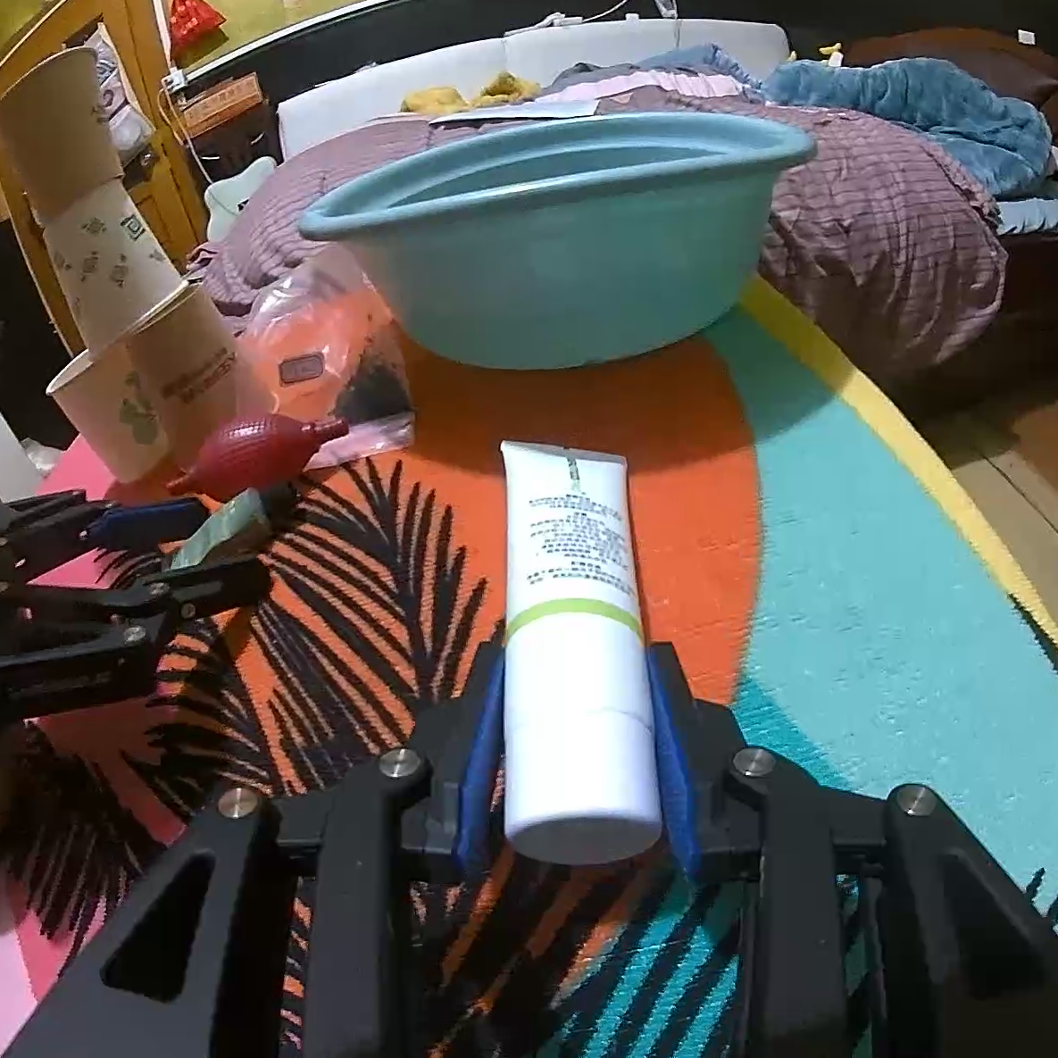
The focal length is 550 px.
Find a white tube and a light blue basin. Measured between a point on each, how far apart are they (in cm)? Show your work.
White tube: at (584, 802), depth ~ 8.0 cm
Light blue basin: at (603, 237), depth ~ 17.7 cm
Gap in the image plane ~ 14.5 cm
Depth gap = 17.7 - 8.0 = 9.7 cm
Total distance = sqrt(gap in the image plane**2 + depth gap**2) = sqrt(14.5**2 + 9.7**2) = 17.4 cm
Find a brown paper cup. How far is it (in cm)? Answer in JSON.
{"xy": [192, 366], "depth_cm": 21.8}
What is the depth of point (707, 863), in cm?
6.4
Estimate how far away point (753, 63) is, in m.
1.68
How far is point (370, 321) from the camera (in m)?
0.27
